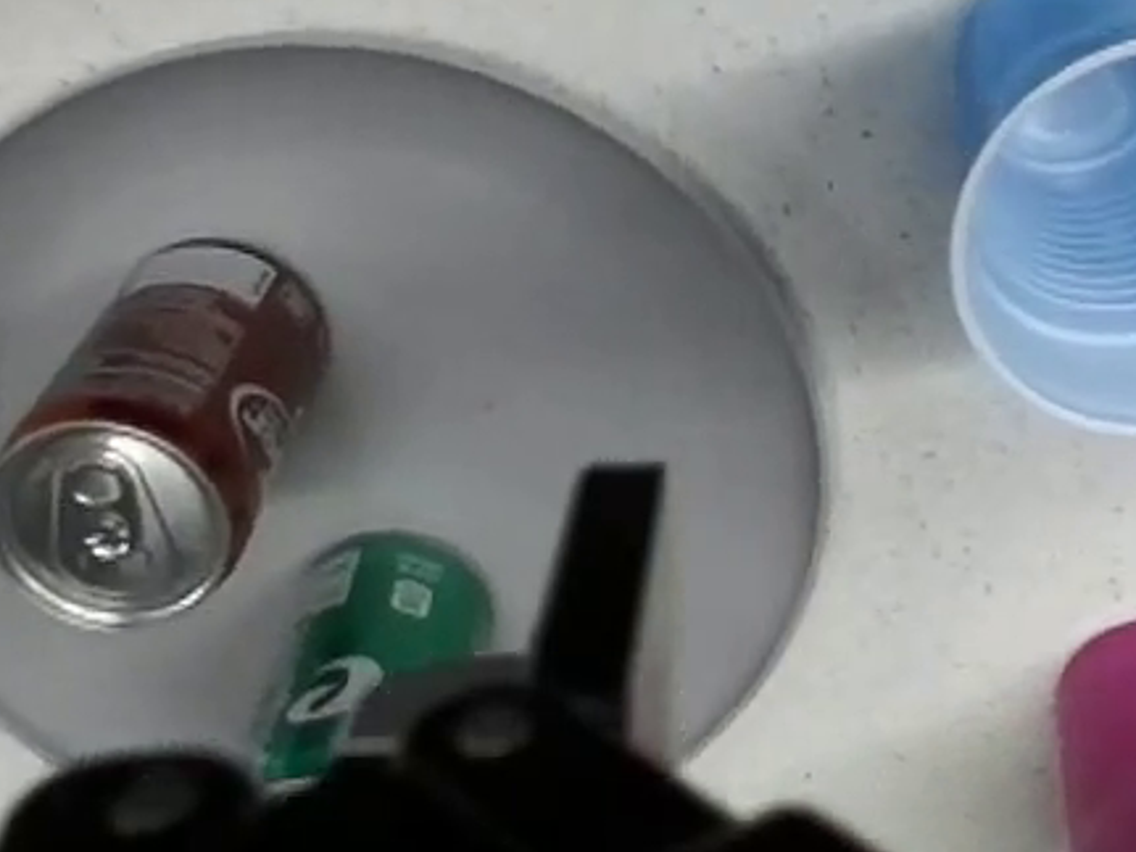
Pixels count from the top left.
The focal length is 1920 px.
Q: If a detector's box for the green can located at [380, 629] landed squarely on the upright dark red can located at [164, 412], is the box displaced to the left or right of where it belongs?
A: left
Q: A hand reaching in from which edge of the photo is less likely to knock the green can located at [380, 629], right or left?
A: right
